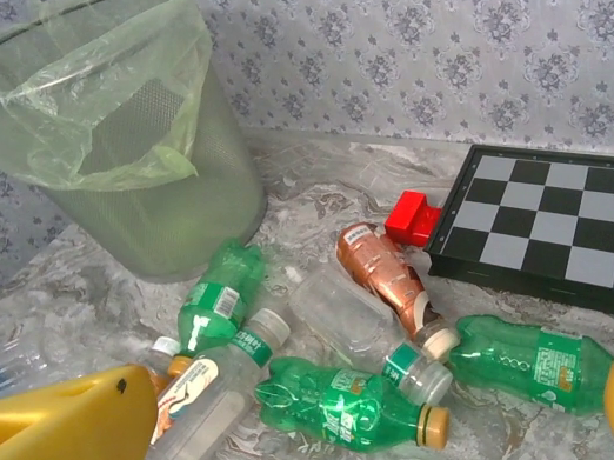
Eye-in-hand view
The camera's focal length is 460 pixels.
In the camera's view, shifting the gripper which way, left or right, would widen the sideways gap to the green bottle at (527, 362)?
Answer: Left.
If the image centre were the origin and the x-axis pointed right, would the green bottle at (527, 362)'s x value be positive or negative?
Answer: Positive.
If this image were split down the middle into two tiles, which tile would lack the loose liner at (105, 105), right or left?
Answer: Right.
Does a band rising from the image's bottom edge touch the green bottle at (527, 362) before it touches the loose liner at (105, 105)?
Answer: Yes.
